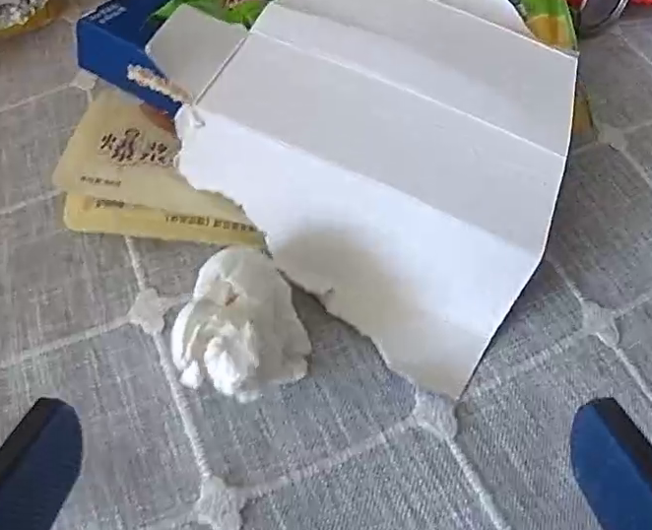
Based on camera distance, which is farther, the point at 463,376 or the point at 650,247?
the point at 650,247

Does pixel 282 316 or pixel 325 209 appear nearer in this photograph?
pixel 282 316

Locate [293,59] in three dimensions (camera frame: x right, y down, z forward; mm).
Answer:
(-11, -73, 206)

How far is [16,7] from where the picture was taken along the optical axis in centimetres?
28.1

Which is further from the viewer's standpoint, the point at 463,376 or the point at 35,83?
the point at 35,83

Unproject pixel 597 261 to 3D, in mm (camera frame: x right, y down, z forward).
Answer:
(104, -1, 216)

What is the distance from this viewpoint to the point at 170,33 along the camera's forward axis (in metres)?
0.20

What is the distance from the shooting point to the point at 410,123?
0.644ft

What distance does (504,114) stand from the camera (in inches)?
7.81

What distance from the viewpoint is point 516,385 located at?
0.19m

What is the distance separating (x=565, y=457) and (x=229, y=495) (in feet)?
0.34

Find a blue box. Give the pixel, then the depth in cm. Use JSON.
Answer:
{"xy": [124, 32], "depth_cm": 21.2}

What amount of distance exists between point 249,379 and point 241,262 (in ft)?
0.11

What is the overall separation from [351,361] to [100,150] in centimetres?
12.0

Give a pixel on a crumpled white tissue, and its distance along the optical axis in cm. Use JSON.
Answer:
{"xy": [242, 332], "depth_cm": 16.1}

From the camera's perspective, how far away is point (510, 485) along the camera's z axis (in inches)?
6.60

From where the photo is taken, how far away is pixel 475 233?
0.18 metres

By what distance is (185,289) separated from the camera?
207mm

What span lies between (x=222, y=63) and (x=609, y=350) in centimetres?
16.9
